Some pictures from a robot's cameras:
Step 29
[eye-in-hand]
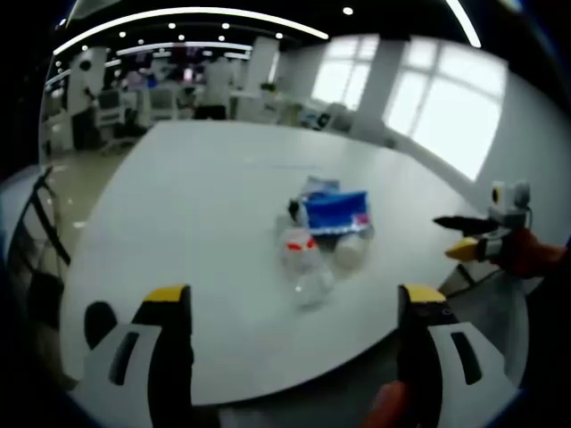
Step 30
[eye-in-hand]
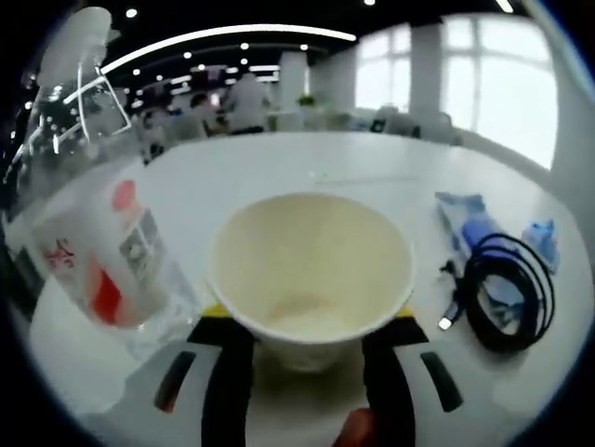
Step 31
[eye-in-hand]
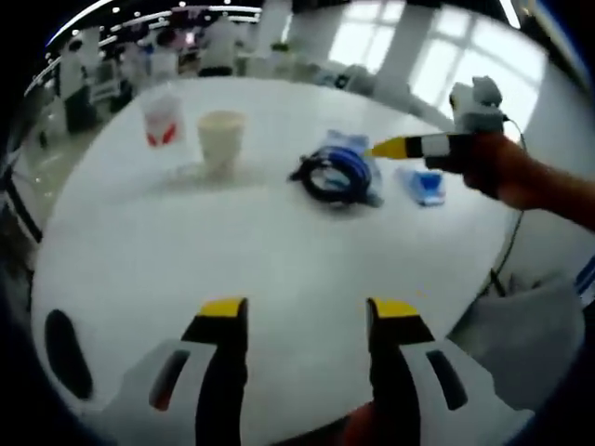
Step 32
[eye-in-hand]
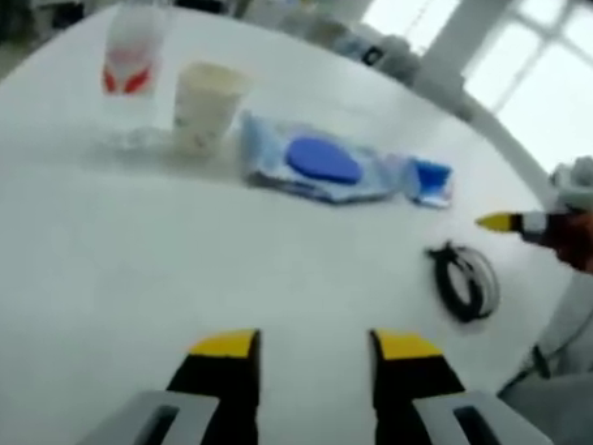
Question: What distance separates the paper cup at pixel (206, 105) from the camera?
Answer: ~216 mm

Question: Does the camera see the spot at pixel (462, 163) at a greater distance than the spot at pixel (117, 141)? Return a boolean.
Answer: true

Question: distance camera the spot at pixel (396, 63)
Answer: ~1901 mm

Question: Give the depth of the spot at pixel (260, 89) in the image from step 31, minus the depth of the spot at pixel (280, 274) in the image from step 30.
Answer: 532 mm

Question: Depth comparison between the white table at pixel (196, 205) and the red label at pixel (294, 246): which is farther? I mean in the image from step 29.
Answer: the white table

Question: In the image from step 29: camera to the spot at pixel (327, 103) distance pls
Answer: ~3596 mm

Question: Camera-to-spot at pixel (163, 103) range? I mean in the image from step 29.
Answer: ~1607 mm

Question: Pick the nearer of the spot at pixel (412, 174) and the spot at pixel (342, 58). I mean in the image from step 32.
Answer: the spot at pixel (412, 174)

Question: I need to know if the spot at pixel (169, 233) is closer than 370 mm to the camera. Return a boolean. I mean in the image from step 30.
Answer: true

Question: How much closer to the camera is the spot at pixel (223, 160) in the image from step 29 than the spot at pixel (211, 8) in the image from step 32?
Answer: 1228 mm

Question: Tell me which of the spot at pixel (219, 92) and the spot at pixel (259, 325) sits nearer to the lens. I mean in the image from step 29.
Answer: the spot at pixel (259, 325)

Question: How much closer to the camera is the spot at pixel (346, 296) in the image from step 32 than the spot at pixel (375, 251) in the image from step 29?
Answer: 164 mm

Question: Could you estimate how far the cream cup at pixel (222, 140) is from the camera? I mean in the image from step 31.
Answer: ~218 mm

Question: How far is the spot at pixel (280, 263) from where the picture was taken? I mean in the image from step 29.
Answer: ~310 mm

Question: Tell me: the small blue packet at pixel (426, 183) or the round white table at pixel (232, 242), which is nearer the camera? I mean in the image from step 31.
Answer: the round white table

